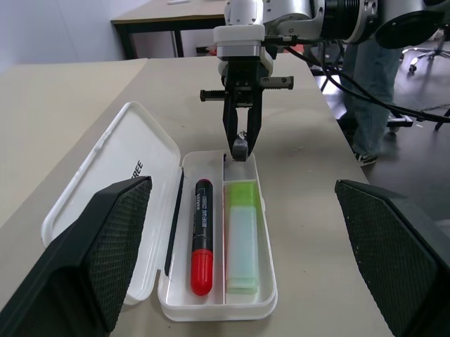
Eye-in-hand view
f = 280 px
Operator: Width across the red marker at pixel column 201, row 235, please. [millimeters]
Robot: 17 mm
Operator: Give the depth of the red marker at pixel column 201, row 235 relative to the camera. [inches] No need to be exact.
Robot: 10 in
